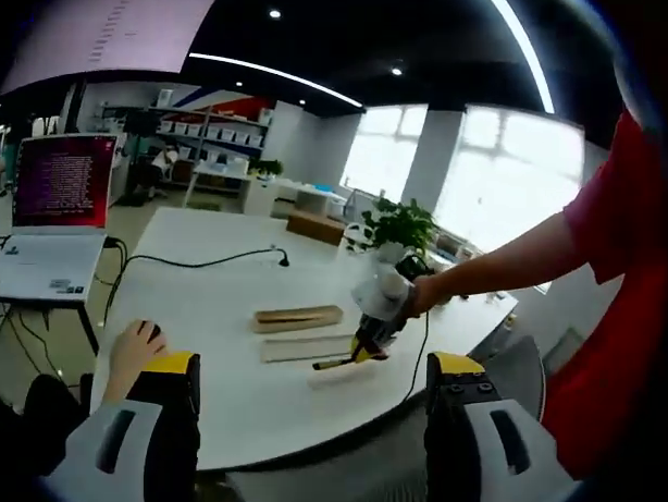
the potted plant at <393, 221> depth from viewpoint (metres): 1.17
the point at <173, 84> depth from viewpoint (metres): 3.55
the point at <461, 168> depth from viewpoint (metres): 2.48
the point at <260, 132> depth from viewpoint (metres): 5.05
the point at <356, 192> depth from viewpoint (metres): 3.63
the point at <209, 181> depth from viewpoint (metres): 4.40
